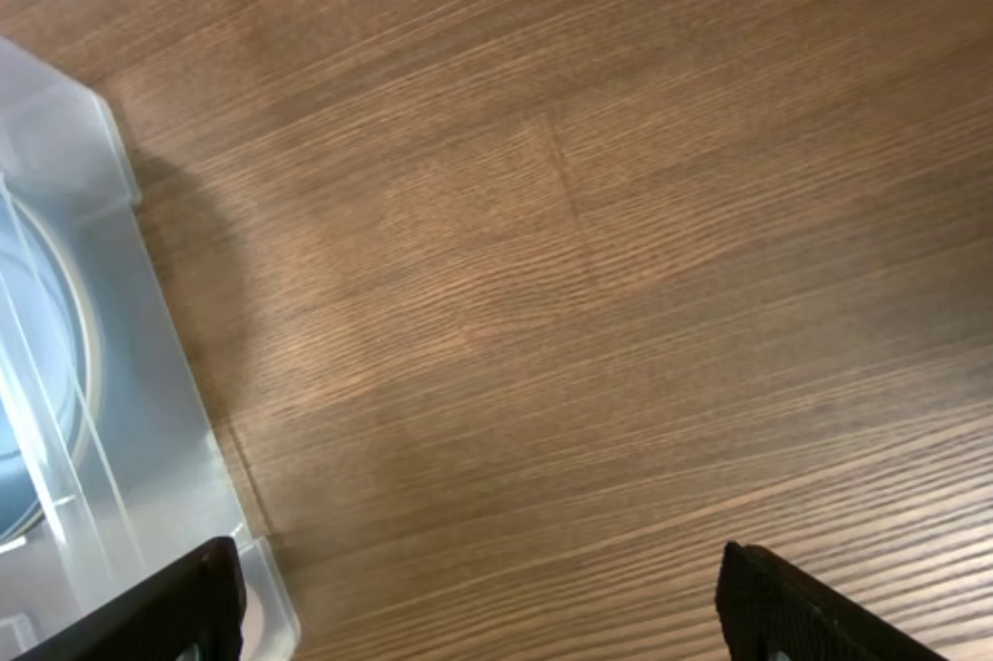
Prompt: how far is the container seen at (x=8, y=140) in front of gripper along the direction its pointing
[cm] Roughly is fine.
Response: ~21 centimetres.

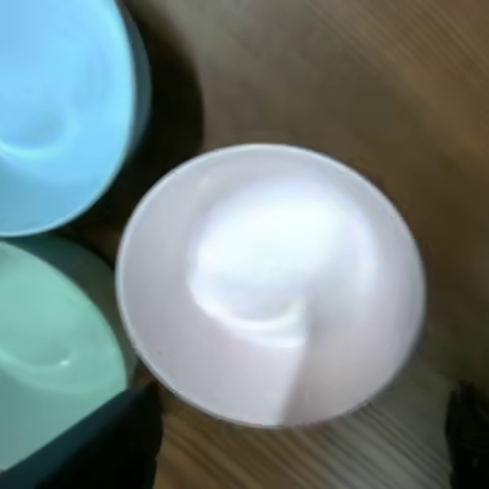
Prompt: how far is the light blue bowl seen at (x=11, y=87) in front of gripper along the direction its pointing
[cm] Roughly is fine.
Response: ~14 centimetres.

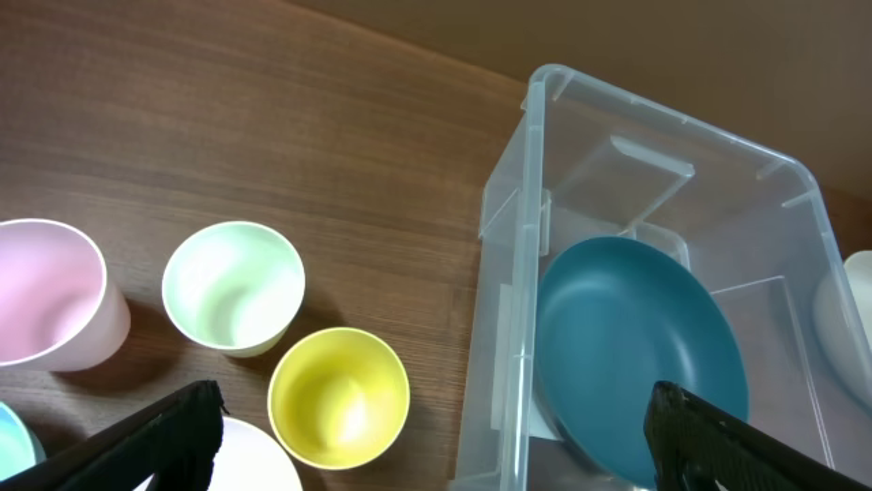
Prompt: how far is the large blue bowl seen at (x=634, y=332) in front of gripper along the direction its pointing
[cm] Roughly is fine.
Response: ~25 centimetres.

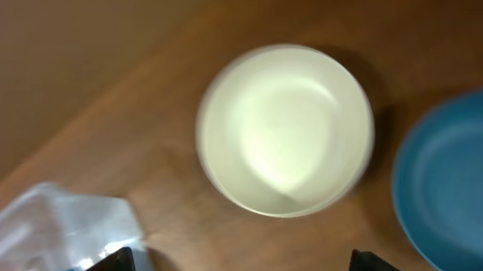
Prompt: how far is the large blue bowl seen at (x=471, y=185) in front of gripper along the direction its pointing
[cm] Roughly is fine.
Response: ~22 centimetres.

